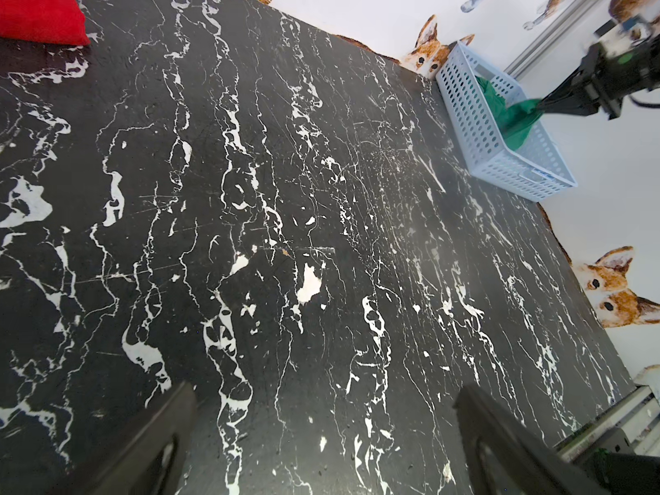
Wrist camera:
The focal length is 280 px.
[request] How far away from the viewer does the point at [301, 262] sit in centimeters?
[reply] 29.8 cm.
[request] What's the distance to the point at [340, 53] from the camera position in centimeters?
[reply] 52.4 cm.
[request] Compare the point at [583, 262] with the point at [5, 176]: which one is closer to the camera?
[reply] The point at [5, 176].
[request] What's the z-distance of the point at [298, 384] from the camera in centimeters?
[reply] 24.6 cm.
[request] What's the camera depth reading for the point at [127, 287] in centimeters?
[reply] 21.6 cm.
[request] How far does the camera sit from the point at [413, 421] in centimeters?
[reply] 28.4 cm.
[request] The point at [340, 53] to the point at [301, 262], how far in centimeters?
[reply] 43.1 cm.
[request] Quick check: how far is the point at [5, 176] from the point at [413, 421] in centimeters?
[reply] 40.3 cm.
